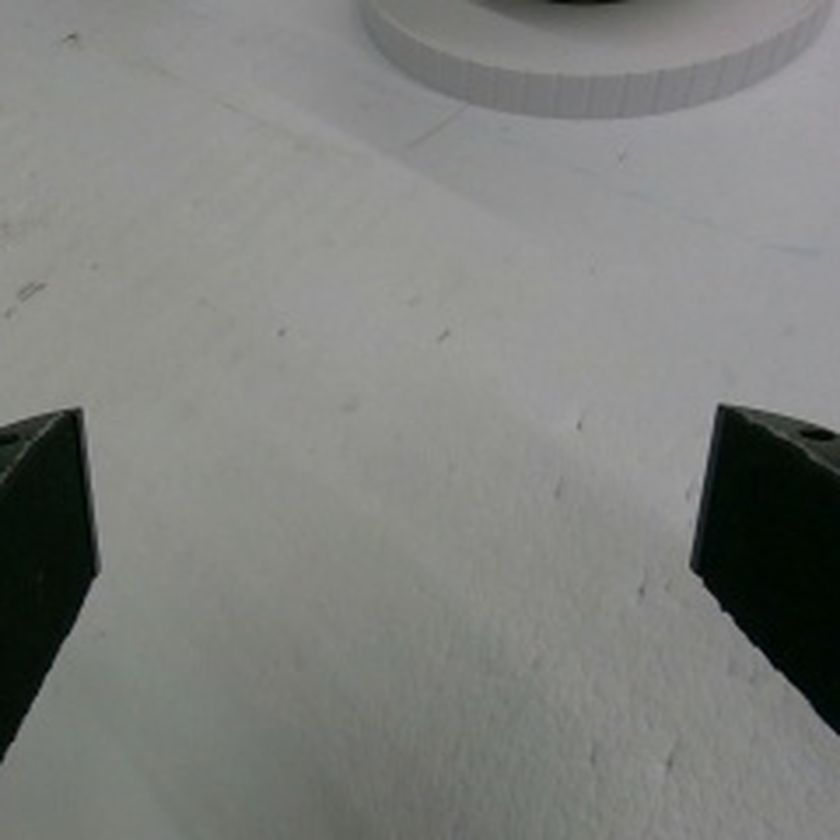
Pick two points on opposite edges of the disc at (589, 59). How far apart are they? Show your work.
Actual size ≈ 13.2 cm
Edge pixels: (386, 59), (792, 59)
Apparent size = 792 − 386 = 406 px
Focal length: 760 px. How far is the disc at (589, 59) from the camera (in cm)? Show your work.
Distance from the camera = focal length × actual size ÷ apparent size = 760 × 13.2 ÷ 406 = 24.7 cm
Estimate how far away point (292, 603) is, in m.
0.166
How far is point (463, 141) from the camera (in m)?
0.246
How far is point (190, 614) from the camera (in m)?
0.167
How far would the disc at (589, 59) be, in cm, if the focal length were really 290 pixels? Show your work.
Distance from the camera = focal length × actual size ÷ apparent size = 290 × 13.2 ÷ 406 = 9.4 cm
